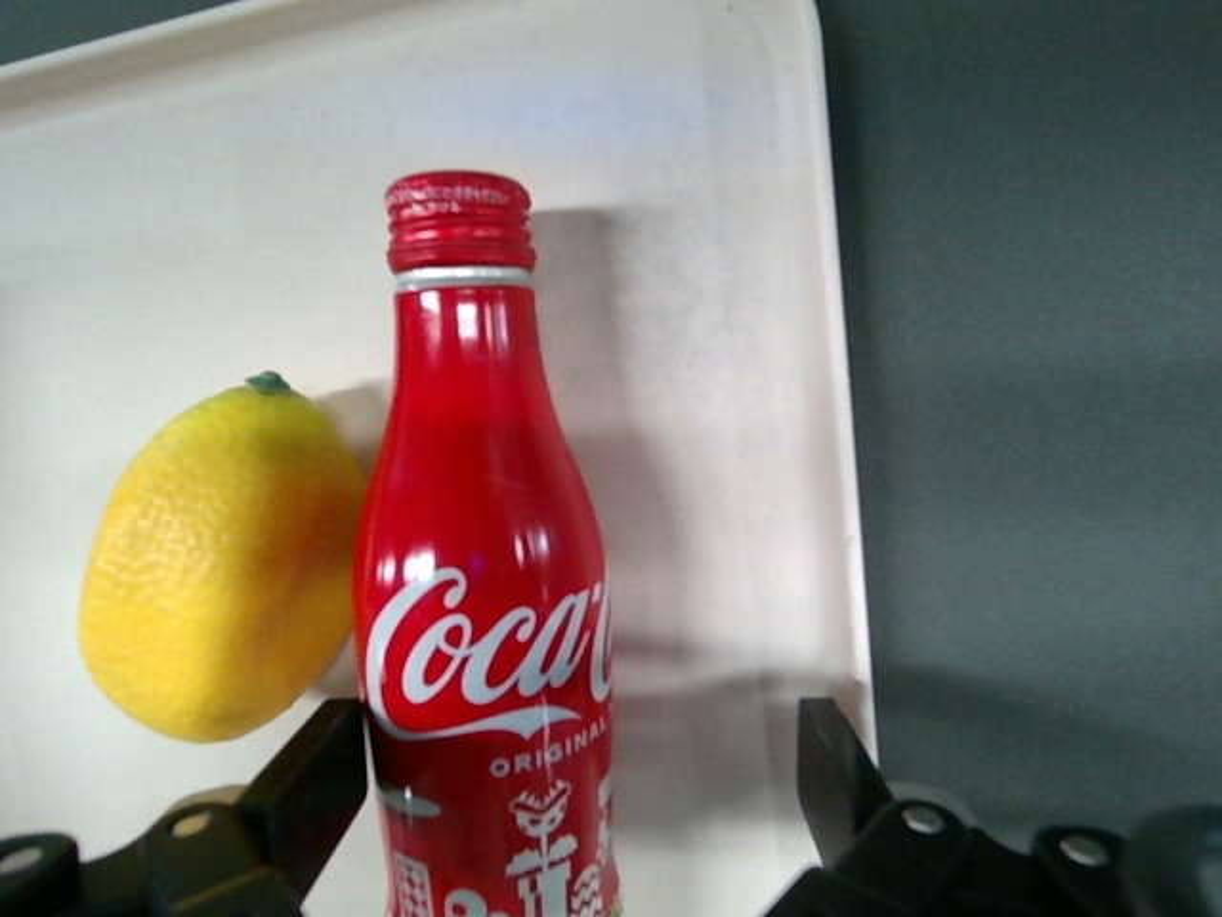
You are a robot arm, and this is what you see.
**Would a block dropped immediately to the image-left of the bottle near [487, 575] crowd the space between the bottle near [487, 575] and the lemon?**
yes

**Which direction word would mislead someone about where the lemon is relative to the bottle near [487, 575], left or right?**
right

